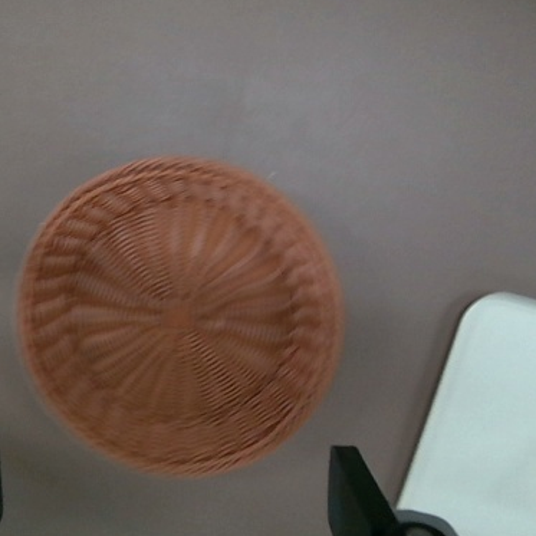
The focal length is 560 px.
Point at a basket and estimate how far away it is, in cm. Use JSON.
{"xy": [183, 309], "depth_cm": 53.7}
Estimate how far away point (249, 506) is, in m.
0.579
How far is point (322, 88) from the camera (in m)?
0.510
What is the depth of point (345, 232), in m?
0.528
